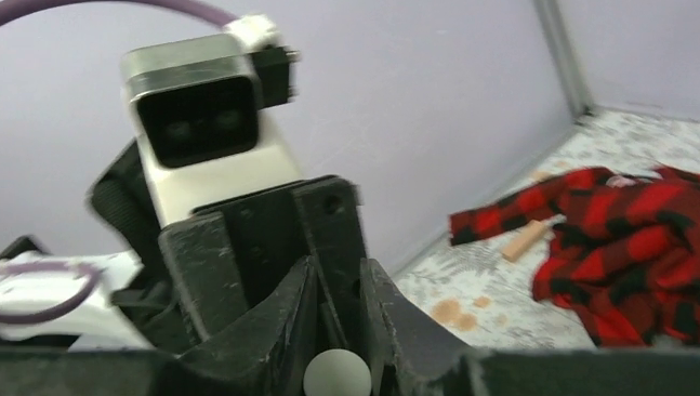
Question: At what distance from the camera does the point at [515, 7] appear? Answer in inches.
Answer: Its depth is about 32.3in.

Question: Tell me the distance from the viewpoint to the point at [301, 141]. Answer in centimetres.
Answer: The depth is 75.0cm.

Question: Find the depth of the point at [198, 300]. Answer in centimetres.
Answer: That's 15.5cm.

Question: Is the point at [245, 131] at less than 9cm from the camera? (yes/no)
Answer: No

